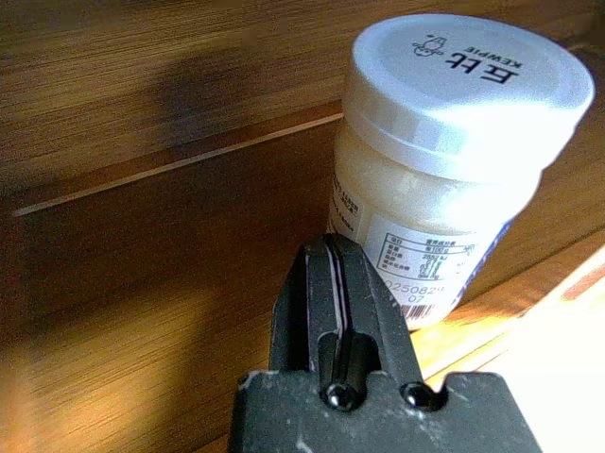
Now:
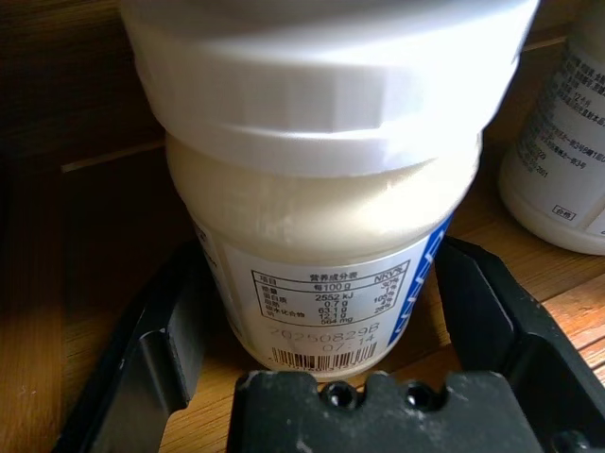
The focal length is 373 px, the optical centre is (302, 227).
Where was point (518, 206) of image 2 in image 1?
hidden
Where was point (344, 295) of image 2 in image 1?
moved
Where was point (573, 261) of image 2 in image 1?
hidden
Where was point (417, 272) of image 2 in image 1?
on the gripper
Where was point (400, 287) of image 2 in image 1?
moved
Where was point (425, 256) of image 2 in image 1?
on the gripper
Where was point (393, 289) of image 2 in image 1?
moved
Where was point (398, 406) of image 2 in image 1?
on the gripper
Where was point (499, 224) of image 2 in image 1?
hidden
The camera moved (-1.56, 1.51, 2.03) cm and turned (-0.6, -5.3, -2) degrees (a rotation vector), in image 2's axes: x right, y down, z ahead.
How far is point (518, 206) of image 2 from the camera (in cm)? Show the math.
Match in image 1: hidden, so can't triangulate
Estimated depth ≈ 12.7 cm
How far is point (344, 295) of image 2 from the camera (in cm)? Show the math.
Match in image 1: it moved, so can't triangulate
Estimated depth ≈ 6.9 cm
